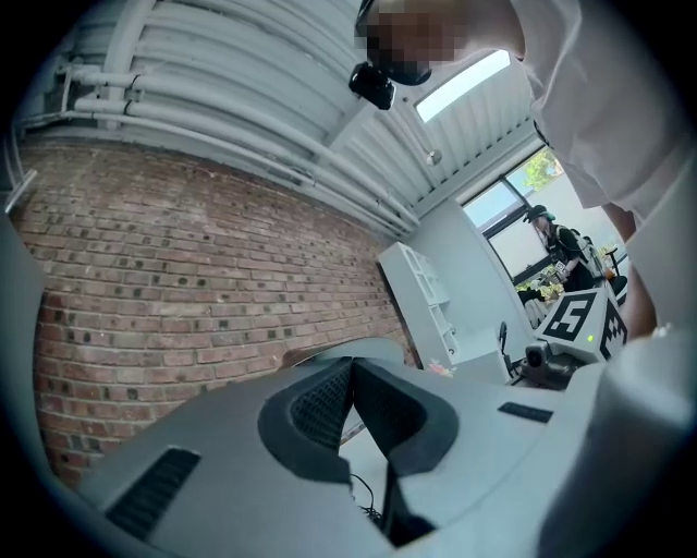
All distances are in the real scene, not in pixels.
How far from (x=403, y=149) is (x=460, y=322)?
2543mm

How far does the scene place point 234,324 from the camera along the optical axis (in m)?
0.58

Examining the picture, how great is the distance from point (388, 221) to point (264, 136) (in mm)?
1944

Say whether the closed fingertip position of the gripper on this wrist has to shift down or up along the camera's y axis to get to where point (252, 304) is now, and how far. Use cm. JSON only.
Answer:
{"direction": "down", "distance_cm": 7.9}

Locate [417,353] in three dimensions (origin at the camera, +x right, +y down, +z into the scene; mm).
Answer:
(592, 689, 1304)

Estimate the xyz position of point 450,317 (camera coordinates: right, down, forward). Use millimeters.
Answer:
(1518, 645, 2230)

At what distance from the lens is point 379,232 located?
7.839ft

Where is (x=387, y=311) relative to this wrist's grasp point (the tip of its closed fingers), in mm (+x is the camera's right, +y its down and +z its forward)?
(321, 266, 1310)

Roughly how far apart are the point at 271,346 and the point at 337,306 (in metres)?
0.48

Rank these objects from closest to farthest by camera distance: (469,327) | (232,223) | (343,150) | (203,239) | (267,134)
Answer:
(203,239)
(232,223)
(267,134)
(343,150)
(469,327)

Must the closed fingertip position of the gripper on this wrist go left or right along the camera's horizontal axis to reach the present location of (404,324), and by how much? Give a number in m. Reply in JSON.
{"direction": "right", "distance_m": 0.517}

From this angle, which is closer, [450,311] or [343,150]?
[343,150]

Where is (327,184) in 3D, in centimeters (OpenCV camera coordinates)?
(-23.1, -91.7, 153.6)

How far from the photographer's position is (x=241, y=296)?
64.9cm

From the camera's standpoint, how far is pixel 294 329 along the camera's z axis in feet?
2.48

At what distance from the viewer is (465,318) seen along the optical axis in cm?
208.3

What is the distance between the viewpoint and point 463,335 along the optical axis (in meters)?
2.06

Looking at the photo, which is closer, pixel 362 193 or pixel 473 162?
pixel 362 193

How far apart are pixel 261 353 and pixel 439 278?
2568mm

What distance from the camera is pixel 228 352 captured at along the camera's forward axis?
50.6cm

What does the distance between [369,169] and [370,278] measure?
4.885ft

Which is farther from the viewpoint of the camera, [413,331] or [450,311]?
[450,311]

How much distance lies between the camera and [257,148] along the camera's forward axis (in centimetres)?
92.9

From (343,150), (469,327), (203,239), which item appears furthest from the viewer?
(469,327)

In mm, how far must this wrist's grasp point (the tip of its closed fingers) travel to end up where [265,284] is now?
783

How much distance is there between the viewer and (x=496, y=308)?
183.2cm

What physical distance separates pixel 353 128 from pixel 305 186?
0.73 metres
